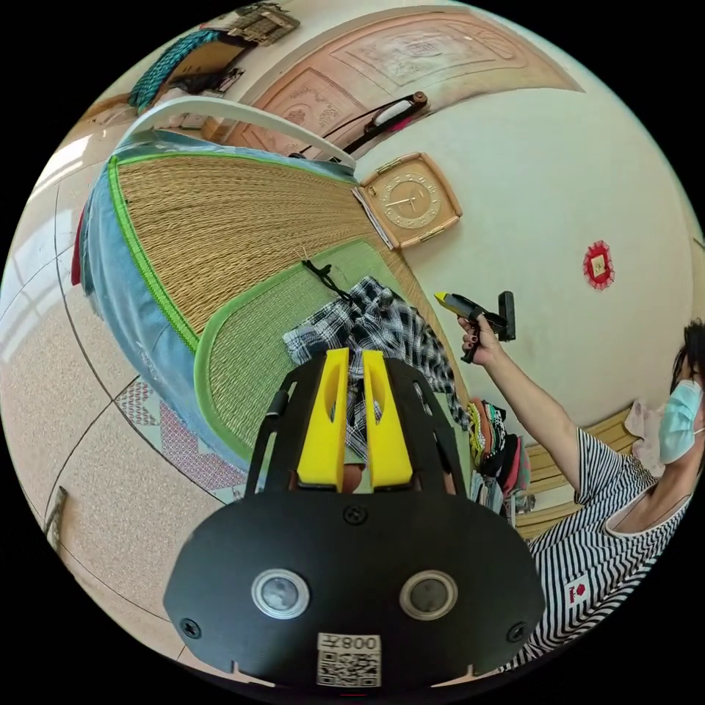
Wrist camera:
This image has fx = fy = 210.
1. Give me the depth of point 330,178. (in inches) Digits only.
26.6
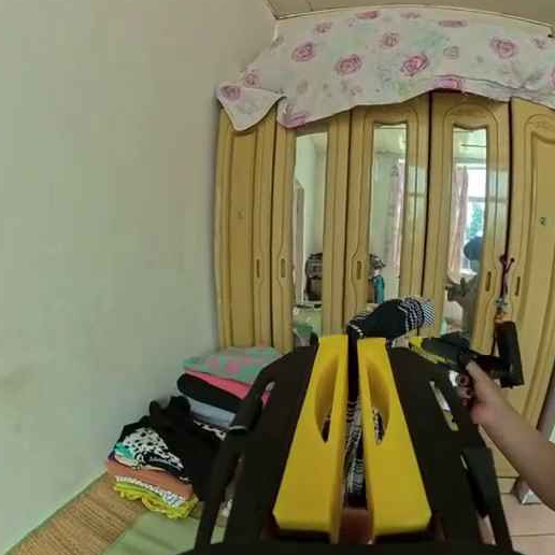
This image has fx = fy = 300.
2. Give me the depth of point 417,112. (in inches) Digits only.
68.6
